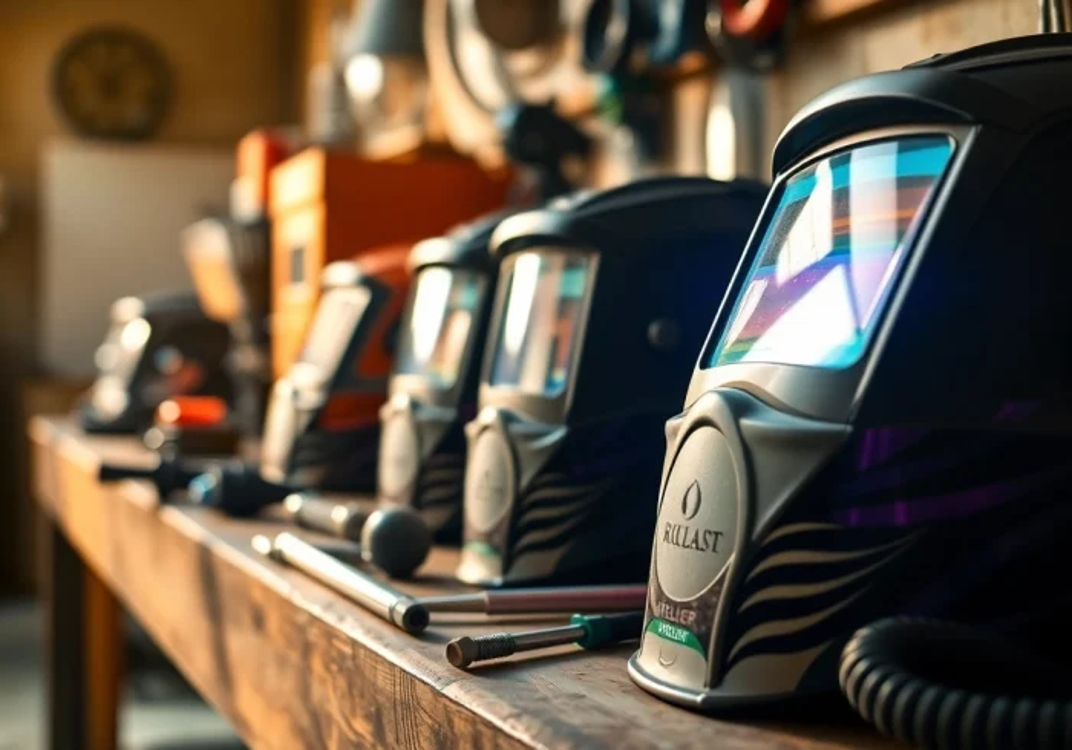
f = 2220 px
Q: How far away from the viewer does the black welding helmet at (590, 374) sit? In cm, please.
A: 147.7
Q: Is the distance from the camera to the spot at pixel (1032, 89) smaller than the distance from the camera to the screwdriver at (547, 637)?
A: Yes
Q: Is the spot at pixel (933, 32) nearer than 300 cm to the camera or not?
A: Yes
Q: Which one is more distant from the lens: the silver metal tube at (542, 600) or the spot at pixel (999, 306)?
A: silver metal tube at (542, 600)
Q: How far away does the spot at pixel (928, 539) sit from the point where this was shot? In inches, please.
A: 44.1
